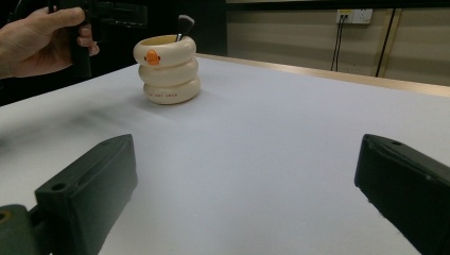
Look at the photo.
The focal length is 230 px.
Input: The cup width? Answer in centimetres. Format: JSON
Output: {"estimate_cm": 9.5}
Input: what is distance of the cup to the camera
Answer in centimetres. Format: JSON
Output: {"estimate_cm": 34.4}
